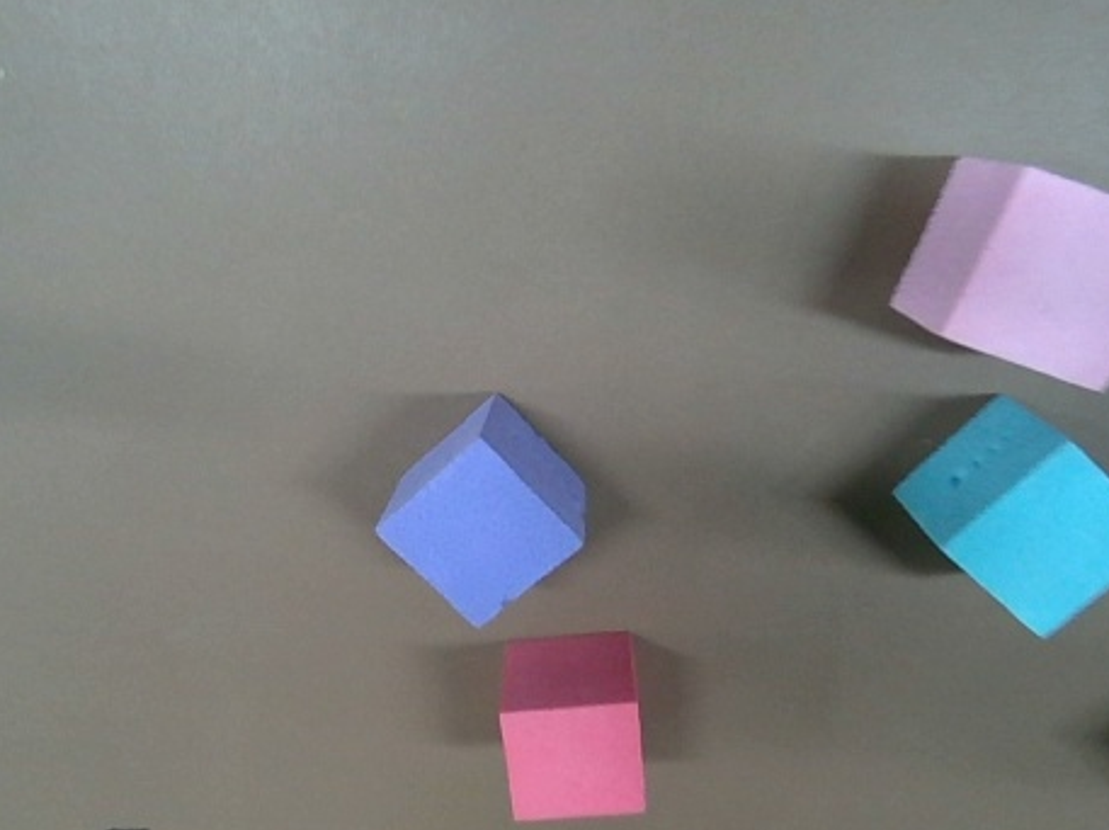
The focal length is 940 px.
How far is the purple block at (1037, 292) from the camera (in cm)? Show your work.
Physical size ≈ 5.9 cm
Endpoints: (1014, 360), (1075, 184)
Apparent size = √((1075 - 1014)² + (360 - 184)²) = 186 px
Distance = focal length · physical size / apparent size = 940 · 5.9 / 186 = 29.8 cm
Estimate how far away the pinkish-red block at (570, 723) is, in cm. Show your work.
Physical size ≈ 8.3 cm
Endpoints: (564, 635), (578, 817)
Apparent size = √((578 - 564)² + (817 - 635)²) = 183 px
Distance = focal length · physical size / apparent size = 940 · 8.3 / 183 = 42.6 cm
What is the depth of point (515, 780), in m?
0.416
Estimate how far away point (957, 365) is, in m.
0.388
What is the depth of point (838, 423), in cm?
40.2
